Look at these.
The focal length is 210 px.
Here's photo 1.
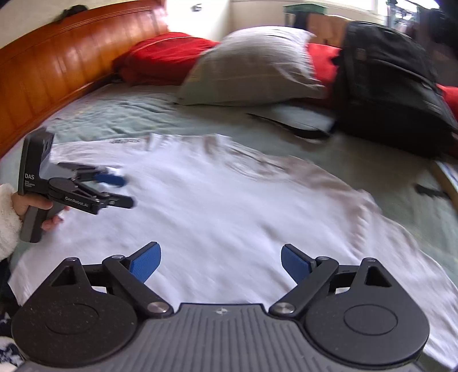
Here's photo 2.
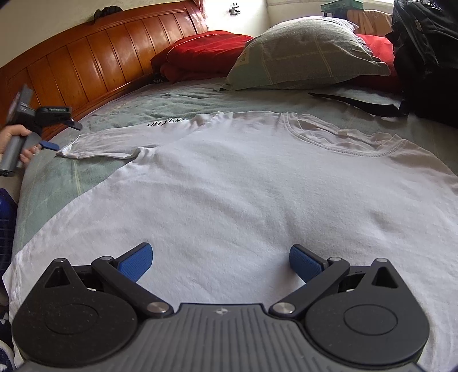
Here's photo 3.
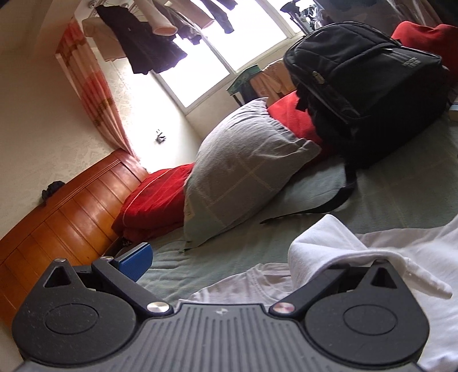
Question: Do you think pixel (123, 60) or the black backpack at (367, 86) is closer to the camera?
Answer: the black backpack at (367, 86)

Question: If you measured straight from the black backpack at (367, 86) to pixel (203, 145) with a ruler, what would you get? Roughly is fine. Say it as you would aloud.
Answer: sixty-eight centimetres

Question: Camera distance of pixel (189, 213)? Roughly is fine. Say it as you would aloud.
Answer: sixty-two centimetres

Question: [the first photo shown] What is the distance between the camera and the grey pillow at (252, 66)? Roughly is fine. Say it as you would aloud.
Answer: fifty-two centimetres

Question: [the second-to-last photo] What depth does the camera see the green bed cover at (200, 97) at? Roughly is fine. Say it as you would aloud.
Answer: fifty-five centimetres

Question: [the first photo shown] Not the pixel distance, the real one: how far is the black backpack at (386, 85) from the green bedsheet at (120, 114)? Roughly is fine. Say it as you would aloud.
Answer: seventy-six centimetres

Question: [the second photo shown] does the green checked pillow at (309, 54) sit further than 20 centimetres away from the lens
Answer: yep

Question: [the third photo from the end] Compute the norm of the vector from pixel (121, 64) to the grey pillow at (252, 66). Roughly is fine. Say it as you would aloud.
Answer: seventy-eight centimetres

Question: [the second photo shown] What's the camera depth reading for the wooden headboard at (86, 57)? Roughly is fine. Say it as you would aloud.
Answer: seventy-nine centimetres

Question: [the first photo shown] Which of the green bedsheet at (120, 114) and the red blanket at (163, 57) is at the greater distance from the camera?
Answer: the red blanket

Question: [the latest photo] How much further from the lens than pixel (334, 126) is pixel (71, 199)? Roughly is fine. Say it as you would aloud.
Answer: seventy-five centimetres

